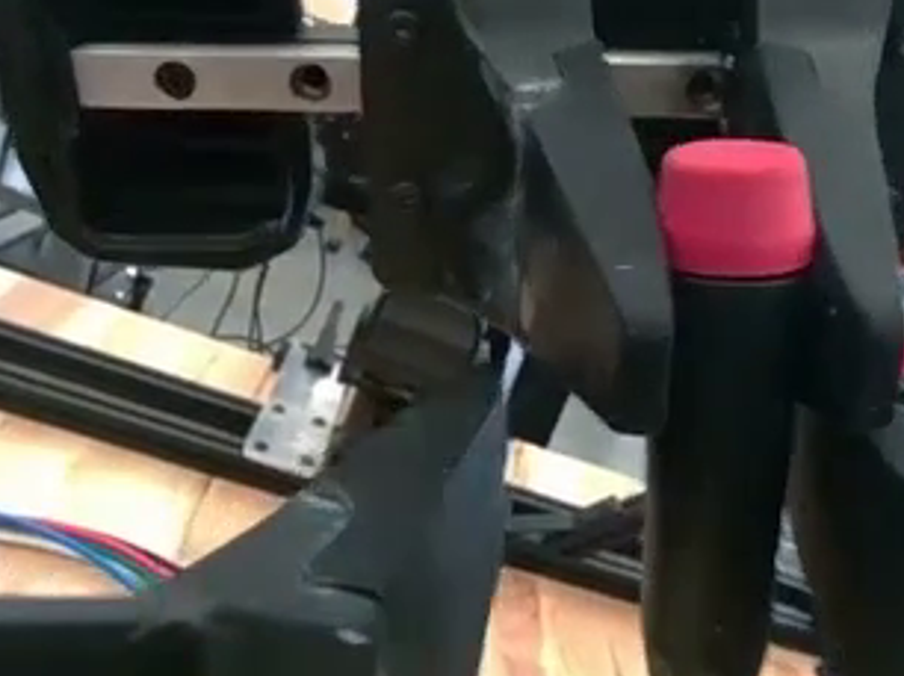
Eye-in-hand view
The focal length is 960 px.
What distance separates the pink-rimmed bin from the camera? can't see any pink-rimmed bin
